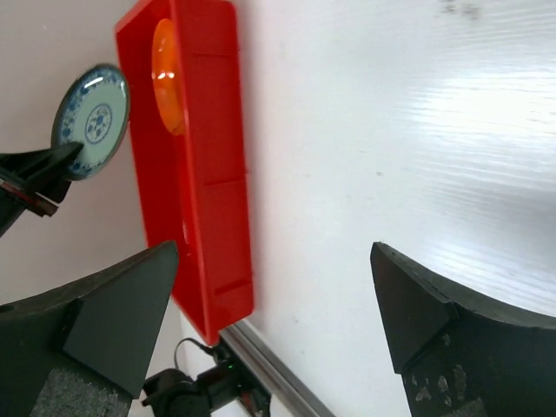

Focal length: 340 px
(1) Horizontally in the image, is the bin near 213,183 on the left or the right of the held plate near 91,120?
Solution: right
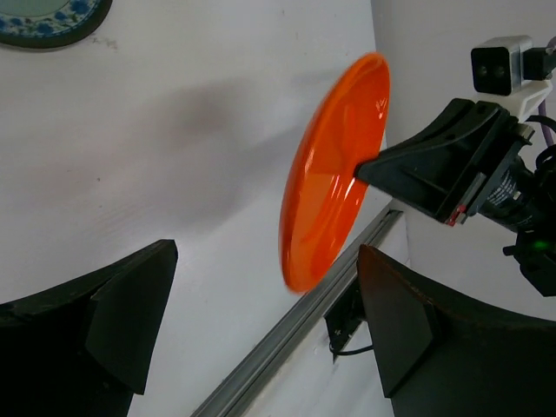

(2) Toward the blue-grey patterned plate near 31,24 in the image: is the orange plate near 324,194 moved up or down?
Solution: up
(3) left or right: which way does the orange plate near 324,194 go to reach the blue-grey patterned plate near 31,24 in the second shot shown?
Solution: left
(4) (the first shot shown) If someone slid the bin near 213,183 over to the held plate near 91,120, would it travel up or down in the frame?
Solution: up
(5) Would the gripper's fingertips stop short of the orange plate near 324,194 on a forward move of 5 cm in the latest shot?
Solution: yes
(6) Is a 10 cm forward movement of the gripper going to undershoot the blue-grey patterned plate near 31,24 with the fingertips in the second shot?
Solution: yes
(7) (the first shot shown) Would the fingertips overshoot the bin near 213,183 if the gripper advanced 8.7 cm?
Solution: no
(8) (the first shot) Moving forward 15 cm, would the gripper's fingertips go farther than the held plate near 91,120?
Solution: no
